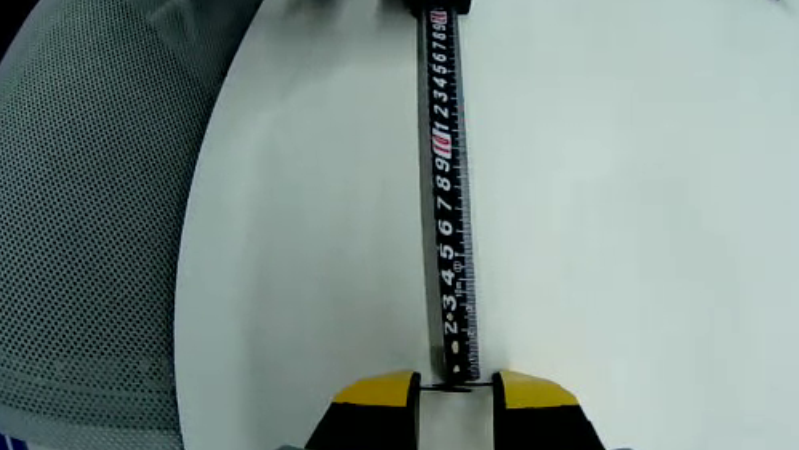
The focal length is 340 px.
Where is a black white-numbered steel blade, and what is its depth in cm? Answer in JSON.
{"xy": [441, 108], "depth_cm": 16.6}
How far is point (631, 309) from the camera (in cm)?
12.8
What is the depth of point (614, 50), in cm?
17.8
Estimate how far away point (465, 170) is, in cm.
15.5
